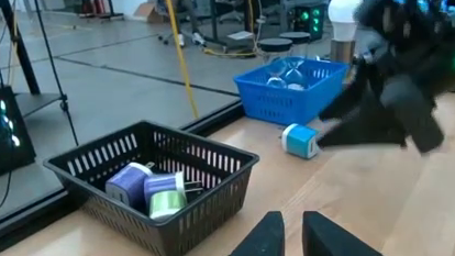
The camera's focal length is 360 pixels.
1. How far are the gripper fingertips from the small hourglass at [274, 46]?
0.406 m
